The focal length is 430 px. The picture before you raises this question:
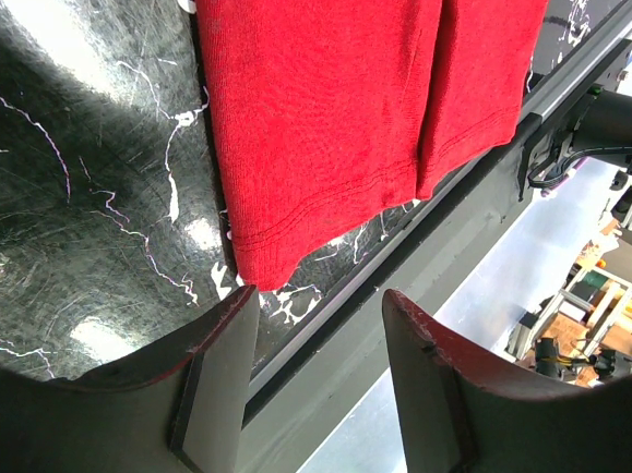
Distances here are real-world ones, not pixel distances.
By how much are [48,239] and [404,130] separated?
0.563ft

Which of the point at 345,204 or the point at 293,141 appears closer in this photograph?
the point at 293,141

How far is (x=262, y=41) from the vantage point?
5.78 inches

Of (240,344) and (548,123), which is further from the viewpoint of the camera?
(548,123)

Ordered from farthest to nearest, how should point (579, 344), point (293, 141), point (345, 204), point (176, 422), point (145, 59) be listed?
1. point (579, 344)
2. point (345, 204)
3. point (293, 141)
4. point (145, 59)
5. point (176, 422)

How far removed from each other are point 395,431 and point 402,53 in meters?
0.465

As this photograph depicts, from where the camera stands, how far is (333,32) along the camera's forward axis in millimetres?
167

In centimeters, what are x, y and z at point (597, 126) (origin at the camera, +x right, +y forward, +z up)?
(26.3, 38.9, 10.2)

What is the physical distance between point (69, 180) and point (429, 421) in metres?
0.122

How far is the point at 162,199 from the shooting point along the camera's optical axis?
6.15 inches

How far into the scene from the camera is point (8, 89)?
0.363ft

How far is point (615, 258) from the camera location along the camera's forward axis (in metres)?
3.246

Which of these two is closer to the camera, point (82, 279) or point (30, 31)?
point (30, 31)

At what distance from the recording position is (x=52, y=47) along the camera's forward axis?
0.370 ft

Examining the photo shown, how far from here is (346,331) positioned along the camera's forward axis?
0.305 metres

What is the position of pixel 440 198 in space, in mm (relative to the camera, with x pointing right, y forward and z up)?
(98, 333, 30)

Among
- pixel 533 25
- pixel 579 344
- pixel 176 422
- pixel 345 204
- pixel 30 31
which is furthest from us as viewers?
pixel 579 344

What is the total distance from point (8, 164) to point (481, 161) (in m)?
0.326

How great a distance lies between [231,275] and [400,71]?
0.411 ft

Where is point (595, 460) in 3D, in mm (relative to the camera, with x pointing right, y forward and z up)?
(26, 38, -21)

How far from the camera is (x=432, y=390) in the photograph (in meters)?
0.082

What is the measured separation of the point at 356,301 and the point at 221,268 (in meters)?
0.135

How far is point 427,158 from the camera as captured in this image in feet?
0.789
